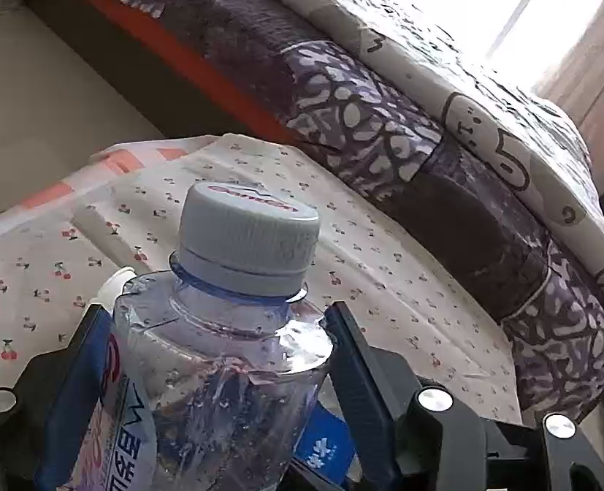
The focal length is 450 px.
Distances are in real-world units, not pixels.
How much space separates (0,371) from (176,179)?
29.6cm

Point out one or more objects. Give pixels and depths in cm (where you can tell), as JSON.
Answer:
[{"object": "clear plastic water bottle", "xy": [206, 420]}, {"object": "bed", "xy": [330, 18], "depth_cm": 81.2}, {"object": "cherry-print table", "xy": [403, 281], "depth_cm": 56.0}]

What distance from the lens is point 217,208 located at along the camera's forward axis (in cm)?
9.3

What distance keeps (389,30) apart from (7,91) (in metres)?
0.841

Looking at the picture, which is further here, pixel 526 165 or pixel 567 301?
pixel 526 165

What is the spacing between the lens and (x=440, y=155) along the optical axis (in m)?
0.698

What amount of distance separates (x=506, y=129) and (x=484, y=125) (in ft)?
0.153

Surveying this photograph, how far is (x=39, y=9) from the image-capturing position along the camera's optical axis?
988 mm

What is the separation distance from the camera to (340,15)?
808 mm

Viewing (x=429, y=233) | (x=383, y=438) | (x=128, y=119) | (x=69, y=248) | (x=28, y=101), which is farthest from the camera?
(x=128, y=119)

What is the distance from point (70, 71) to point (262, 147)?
660 millimetres

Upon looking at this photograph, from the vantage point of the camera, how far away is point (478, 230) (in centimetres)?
65.4

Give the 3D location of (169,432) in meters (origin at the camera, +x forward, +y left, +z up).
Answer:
(0.088, 0.027, -0.041)

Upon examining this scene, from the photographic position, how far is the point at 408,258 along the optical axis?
1.969 feet

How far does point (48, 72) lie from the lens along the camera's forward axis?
0.893 metres

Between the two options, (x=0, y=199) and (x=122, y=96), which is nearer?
(x=0, y=199)

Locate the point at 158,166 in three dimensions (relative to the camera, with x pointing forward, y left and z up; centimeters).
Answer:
(49.7, 16.4, 9.1)

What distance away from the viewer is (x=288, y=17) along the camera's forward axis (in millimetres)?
798
